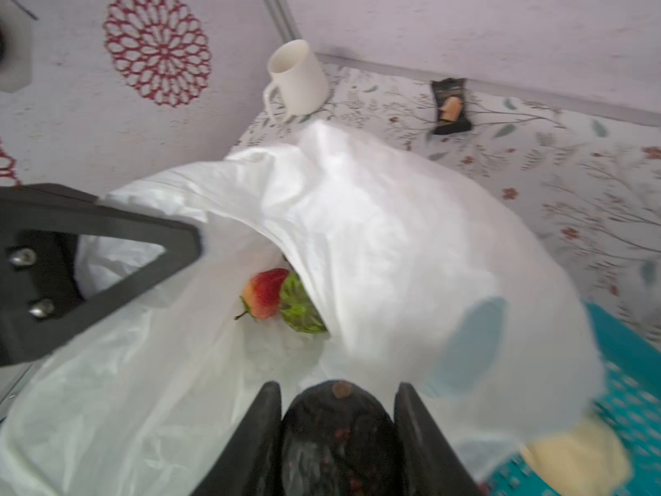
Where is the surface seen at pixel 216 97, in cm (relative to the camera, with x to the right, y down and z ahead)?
(-24.3, -30.3, 59.4)

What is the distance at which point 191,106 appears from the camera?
0.566 meters

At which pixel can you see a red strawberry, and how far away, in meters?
[265,294], 0.356 meters

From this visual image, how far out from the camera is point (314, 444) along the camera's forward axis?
0.074 meters

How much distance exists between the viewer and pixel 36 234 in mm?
120

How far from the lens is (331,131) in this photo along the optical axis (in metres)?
0.125

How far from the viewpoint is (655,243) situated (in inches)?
10.52

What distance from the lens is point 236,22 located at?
561 mm

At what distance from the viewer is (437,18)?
412mm

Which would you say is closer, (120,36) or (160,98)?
(120,36)

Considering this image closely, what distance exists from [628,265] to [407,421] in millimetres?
338

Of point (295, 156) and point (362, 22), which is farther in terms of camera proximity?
point (362, 22)

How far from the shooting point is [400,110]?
17.95 inches

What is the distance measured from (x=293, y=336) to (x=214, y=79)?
0.522 metres

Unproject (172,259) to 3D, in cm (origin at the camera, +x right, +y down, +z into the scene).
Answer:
(-7.4, 0.5, 13.4)

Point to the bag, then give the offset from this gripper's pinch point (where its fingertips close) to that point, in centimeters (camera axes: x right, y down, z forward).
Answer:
(374, 232), offset (1.8, -5.5, 3.2)

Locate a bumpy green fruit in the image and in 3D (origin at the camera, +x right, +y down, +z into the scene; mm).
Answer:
[300, 309], at (-32, 64, 313)

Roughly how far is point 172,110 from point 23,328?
547 millimetres

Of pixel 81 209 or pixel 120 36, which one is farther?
pixel 120 36

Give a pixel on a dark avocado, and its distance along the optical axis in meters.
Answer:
(337,447), 0.073 meters

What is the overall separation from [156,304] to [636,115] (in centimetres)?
53.3
